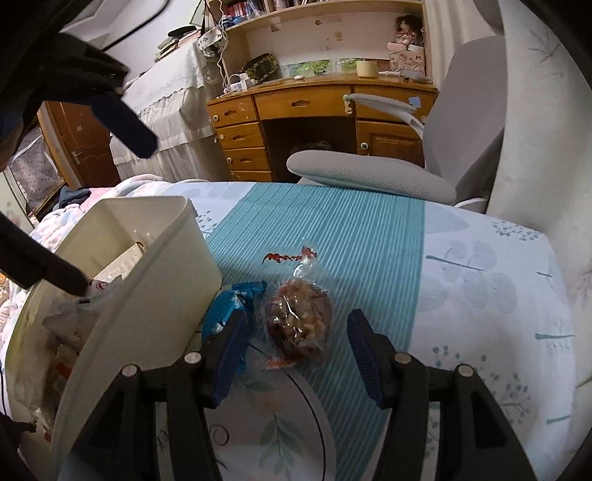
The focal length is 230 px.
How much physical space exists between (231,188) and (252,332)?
0.230 m

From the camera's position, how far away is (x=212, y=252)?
23.3 cm

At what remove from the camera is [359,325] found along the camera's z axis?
100 millimetres

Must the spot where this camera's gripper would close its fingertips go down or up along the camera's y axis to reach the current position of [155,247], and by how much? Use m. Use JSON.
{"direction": "up", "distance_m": 0.041}

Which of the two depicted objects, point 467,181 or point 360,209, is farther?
point 467,181

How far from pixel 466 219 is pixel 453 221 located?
0.76 inches

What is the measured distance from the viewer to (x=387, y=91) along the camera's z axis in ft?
2.167

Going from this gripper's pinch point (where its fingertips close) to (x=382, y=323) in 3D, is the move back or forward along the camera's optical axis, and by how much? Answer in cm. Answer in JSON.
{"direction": "forward", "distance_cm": 2.2}

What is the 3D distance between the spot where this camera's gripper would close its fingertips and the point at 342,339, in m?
0.044

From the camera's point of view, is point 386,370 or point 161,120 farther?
point 161,120

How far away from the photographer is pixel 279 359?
14.0 centimetres

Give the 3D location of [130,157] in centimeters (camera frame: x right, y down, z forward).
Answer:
(-146.7, -85.3, 145.9)

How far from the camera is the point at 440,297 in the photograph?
0.504 feet

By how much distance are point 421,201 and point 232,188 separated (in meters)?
0.259

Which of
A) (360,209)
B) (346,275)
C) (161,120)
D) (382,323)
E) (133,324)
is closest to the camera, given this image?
(133,324)

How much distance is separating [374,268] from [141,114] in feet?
6.328

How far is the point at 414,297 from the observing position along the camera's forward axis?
159 mm

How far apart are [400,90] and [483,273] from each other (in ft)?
2.739

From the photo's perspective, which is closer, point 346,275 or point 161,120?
point 346,275

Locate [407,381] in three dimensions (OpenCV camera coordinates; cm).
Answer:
(3.8, 4.3, 6.2)

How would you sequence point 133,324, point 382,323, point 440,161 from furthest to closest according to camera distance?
point 440,161 → point 382,323 → point 133,324

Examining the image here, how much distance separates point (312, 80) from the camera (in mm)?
788

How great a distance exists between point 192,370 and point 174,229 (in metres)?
0.094

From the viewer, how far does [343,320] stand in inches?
6.27

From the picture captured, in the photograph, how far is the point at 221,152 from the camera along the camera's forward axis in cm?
132.0

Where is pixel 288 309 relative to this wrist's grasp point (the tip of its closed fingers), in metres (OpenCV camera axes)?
(-0.006, -0.001, 0.013)

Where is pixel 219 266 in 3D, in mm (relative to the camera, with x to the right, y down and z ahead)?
(-76, 12, 216)
